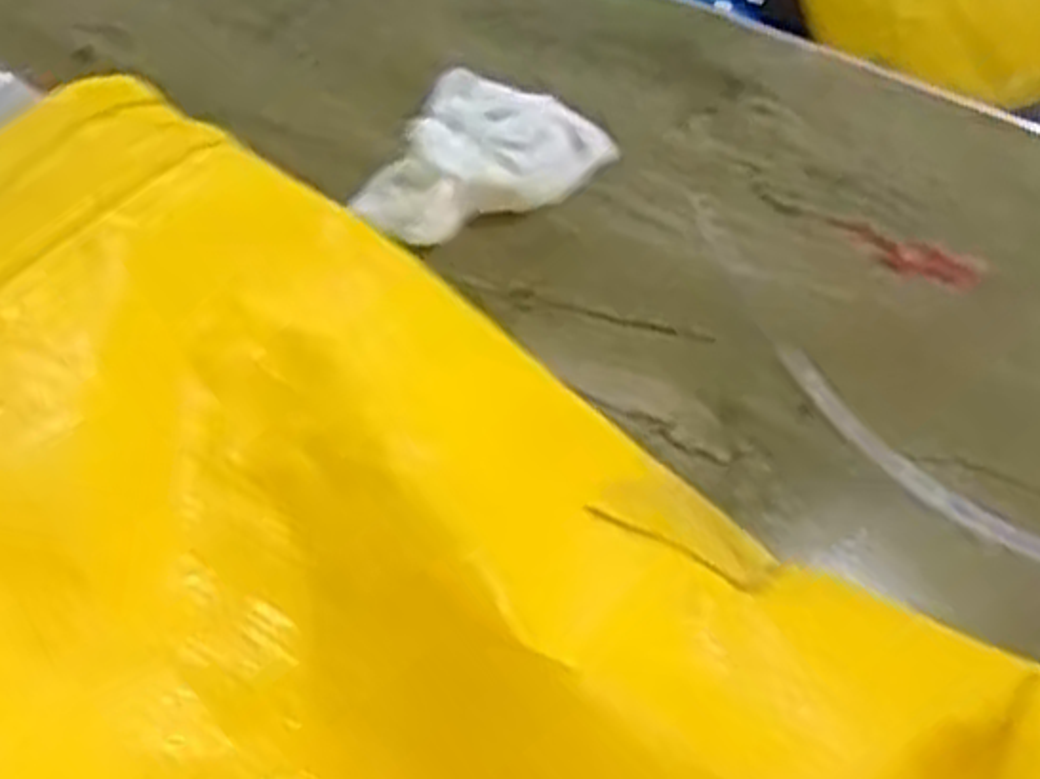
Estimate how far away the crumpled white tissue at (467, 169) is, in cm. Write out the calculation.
Opposite edges: (531, 91), (413, 250)
True span ≈ 8.7 cm
Span in the image = √((531 − 413)² + (250 − 91)²) = 198 px
Focal length ≈ 1310 px
Depth = focal length × true span ÷ span in the image = 1310 × 8.7 ÷ 198 = 57.6 cm
